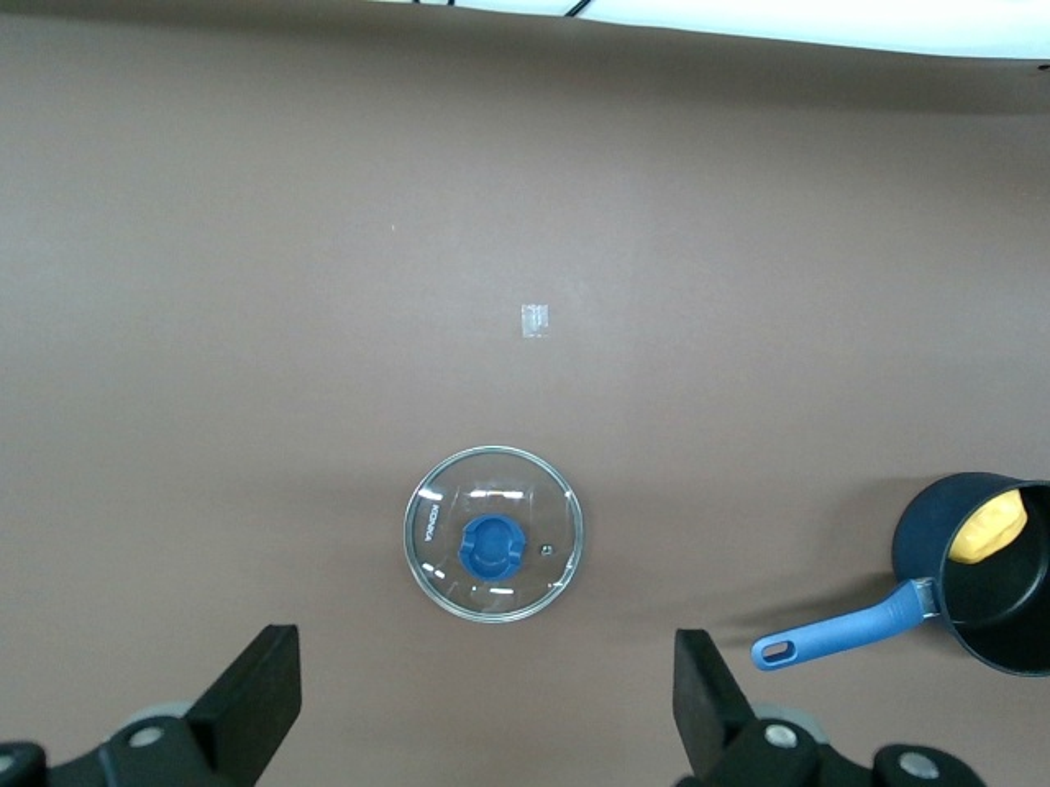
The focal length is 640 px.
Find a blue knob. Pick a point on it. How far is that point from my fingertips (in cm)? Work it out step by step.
Where the fingertips would meet: at (490, 640), depth ≈ 16.4 cm
Blue knob: at (494, 540), depth ≈ 56.9 cm
Forward = object depth - fingertip depth = 56.9 - 16.4 = 40.5 cm
Right of the fingertips ≈ -2.1 cm
Down from the fingertips ≈ 6.3 cm
Total distance = sqrt(forward^2 + right^2 + down^2) = sqrt(40.5^2 + (-2.1)^2 + 6.3^2) = 41.0 cm
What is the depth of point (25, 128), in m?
0.591
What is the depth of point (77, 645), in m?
0.616
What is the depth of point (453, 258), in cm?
60.1
